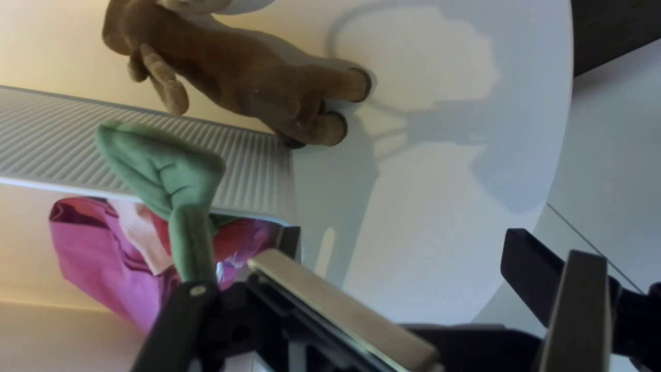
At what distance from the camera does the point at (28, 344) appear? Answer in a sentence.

I'd say 41.1 centimeters.

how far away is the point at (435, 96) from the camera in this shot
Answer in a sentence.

It's roughly 37.7 centimeters from the lens.

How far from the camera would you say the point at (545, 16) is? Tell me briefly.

Around 34.4 centimeters.

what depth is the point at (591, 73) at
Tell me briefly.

Maybe 138.9 centimeters.

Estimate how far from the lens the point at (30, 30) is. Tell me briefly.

About 32.2 centimeters from the camera.

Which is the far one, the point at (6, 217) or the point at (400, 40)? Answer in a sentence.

The point at (6, 217) is further.

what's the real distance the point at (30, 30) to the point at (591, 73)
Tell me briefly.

roughly 163.2 centimeters

